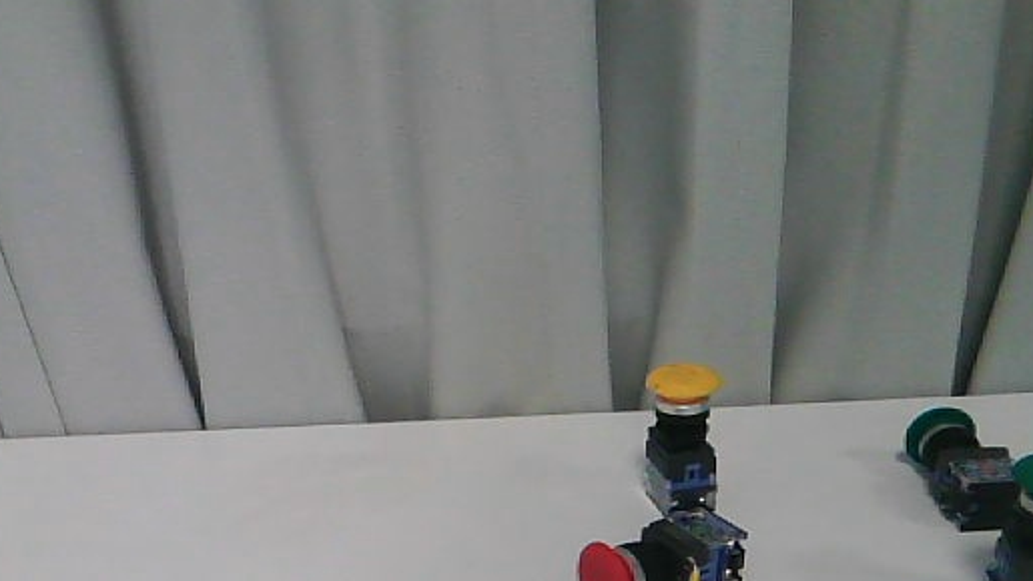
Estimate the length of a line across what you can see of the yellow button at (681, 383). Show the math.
Real span ~ 3.9 cm
Opposite edges: (646, 383), (721, 383)
Apparent span = 721 - 646 = 75 px
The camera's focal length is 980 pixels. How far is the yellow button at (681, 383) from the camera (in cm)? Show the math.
Distance from the camera = focal length * real span / apparent span = 980 * 3.9 / 75 = 51.0 cm
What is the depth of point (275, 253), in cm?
62.8
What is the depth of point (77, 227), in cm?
62.6
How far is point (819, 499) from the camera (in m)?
0.553
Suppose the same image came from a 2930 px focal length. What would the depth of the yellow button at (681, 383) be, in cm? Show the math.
Distance from the camera = focal length * real span / apparent span = 2930 * 3.9 / 75 = 152.4 cm
